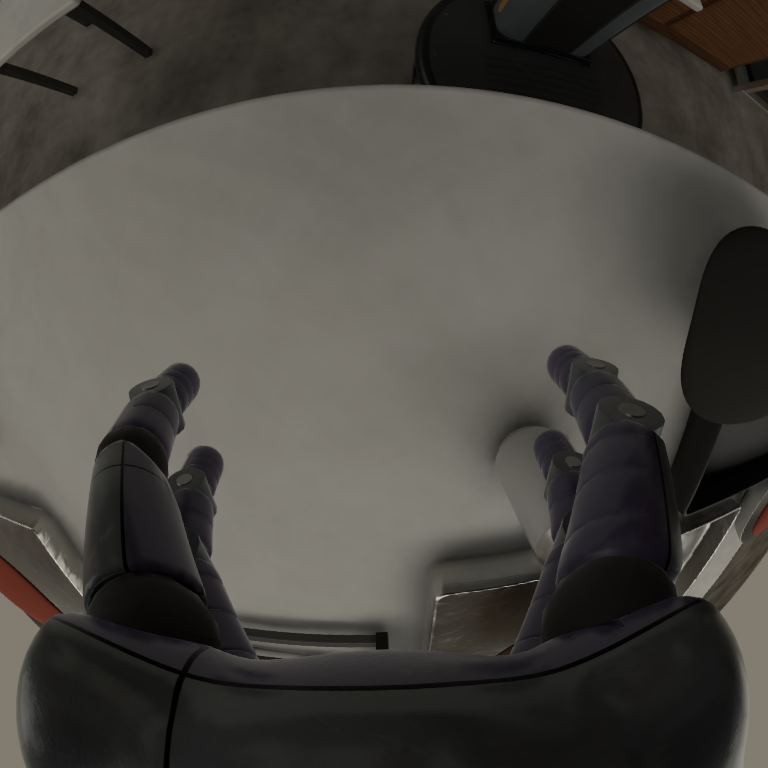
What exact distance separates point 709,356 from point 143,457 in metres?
0.291

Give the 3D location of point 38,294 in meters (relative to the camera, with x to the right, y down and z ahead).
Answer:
(-0.327, -0.085, 0.206)

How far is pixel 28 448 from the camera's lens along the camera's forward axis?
0.270m

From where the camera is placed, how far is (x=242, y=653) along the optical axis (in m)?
0.065

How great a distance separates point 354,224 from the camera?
8.21 inches

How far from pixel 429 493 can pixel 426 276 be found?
0.591 ft

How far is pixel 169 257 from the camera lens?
0.209 m

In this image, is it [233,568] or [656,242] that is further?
[233,568]

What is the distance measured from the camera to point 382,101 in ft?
0.577

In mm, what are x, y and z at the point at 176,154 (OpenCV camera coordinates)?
(-148, -163, 180)

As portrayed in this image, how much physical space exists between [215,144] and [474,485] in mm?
338

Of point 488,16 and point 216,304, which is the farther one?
point 488,16

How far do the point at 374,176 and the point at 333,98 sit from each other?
65 mm

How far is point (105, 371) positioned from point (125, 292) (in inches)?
3.05

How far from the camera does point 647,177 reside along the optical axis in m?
0.190

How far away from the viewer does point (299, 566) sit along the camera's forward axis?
327 mm

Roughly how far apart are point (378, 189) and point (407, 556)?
324 millimetres

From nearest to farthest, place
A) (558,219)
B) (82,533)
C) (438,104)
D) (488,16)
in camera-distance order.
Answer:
(438,104) < (558,219) < (82,533) < (488,16)

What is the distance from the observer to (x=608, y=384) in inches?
3.78

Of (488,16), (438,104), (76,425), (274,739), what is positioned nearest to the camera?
(274,739)

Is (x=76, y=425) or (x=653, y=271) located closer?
(x=653, y=271)

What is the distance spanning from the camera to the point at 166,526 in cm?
5.2

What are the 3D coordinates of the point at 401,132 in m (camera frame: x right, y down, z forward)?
(0.011, -0.163, 0.185)
